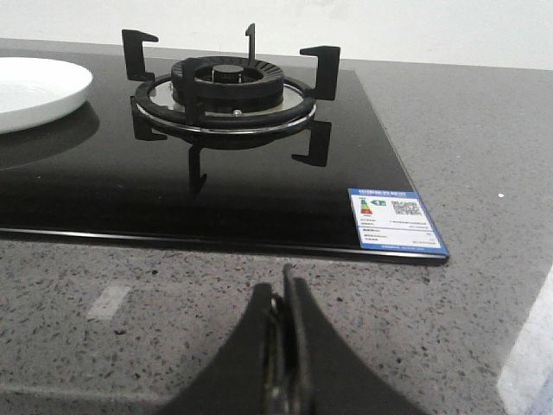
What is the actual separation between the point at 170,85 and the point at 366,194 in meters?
0.26

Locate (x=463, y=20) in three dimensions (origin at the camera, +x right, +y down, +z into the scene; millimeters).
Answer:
(291, -272, 659)

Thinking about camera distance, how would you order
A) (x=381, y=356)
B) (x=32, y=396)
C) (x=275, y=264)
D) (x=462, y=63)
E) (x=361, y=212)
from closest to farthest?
1. (x=32, y=396)
2. (x=381, y=356)
3. (x=275, y=264)
4. (x=361, y=212)
5. (x=462, y=63)

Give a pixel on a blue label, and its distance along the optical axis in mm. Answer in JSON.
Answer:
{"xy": [397, 221], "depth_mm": 254}

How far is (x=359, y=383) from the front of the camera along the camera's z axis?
0.07 metres

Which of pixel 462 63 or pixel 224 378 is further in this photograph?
pixel 462 63

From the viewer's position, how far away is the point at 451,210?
283 millimetres

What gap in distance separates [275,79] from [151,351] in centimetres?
28.7

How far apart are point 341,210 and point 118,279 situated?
0.13 meters

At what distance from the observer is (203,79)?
16.62 inches

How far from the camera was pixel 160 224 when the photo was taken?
24.0 centimetres

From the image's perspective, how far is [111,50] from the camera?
643 millimetres

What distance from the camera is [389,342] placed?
0.603 ft

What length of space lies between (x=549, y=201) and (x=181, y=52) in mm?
540

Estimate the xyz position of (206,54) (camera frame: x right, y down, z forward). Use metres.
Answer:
(-0.106, -0.224, 0.668)

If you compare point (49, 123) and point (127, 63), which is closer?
point (49, 123)

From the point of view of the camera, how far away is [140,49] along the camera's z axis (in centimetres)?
43.2

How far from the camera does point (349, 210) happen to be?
262 mm
